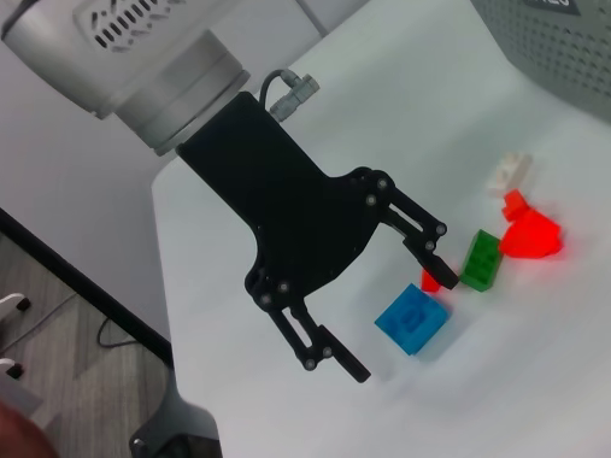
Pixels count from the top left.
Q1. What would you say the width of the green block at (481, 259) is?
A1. approximately 18mm

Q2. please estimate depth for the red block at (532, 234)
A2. approximately 390mm

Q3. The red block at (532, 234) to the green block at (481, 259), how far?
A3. approximately 32mm

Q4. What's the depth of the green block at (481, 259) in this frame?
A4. approximately 402mm

